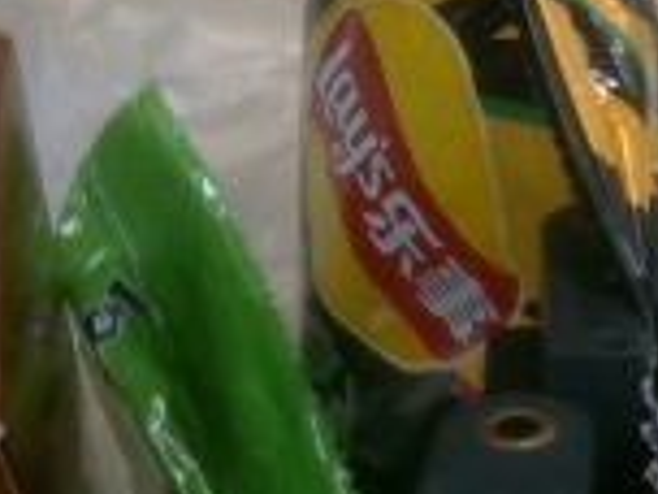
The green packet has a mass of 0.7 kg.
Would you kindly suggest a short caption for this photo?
Assorted snack packets close together

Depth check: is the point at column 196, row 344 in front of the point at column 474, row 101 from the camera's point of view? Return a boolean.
False

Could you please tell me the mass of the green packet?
0.7 kg

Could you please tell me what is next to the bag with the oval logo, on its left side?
A shiny green packet with a serrated edge is to the left of it.

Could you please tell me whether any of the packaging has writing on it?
Yes, it does.

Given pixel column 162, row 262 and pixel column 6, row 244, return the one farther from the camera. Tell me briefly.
Pixel column 162, row 262 is the more distant one.

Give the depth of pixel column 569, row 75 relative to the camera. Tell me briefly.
Estimated at 10.7 centimetres.

